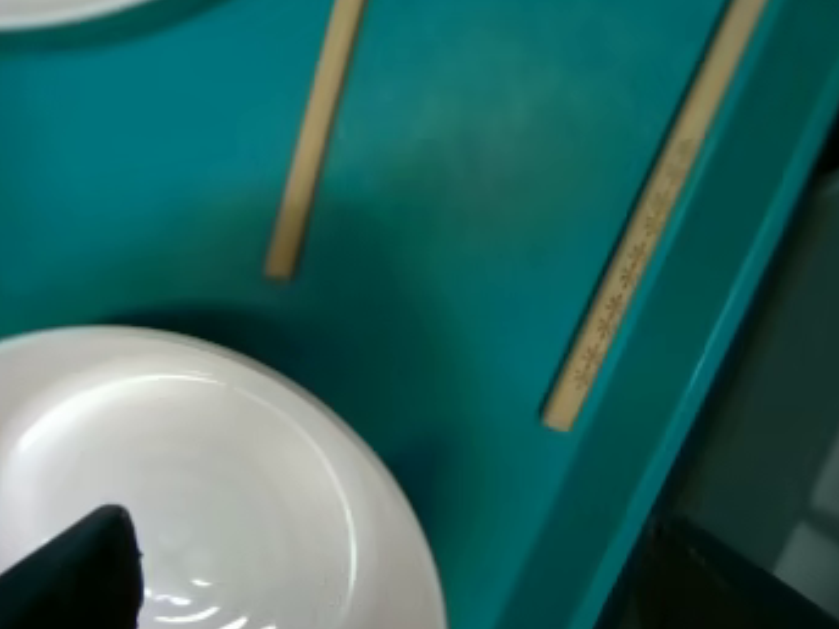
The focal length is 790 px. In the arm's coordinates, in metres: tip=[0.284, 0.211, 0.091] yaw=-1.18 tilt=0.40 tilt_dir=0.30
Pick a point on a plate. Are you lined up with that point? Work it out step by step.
Plate: at (76, 420)
Spot straight below the gripper: (373, 396)
Offset right in the image: about -0.069 m
Offset up in the image: about -0.005 m
Image right, in the arm's axes = (cos(yaw), sin(yaw)) = (cos(-1.18), sin(-1.18)) = (0.381, -0.925)
Image up, in the arm's axes = (-sin(yaw), cos(yaw)) = (0.925, 0.381)
Move = offset right * image right + offset up * image up = -0.069 * (0.381, -0.925) + (-0.005) * (0.925, 0.381) = (-0.031, 0.062) m
New position = tip + move = (0.284, 0.211) + (-0.031, 0.062) = (0.253, 0.273) m
Distance to move = sqrt((-0.031)^2 + 0.062^2) = 0.069 m
Lined up (within 0.02 m)? 0.069 >= 0.02, so no
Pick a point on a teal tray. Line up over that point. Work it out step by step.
Teal tray: at (64, 154)
Spot straight below the gripper: (373, 396)
Offset right in the image: about -0.073 m
Offset up in the image: about 0.057 m
Image right, in the arm's axes = (cos(yaw), sin(yaw)) = (cos(-1.18), sin(-1.18)) = (0.381, -0.925)
Image up, in the arm's axes = (-sin(yaw), cos(yaw)) = (0.925, 0.381)
Move = offset right * image right + offset up * image up = -0.073 * (0.381, -0.925) + 0.057 * (0.925, 0.381) = (0.025, 0.089) m
New position = tip + move = (0.284, 0.211) + (0.025, 0.089) = (0.309, 0.300) m
Distance to move = sqrt(0.025^2 + 0.089^2) = 0.092 m
Lined up to begin with (within 0.02 m)? 0.092 >= 0.02, so no
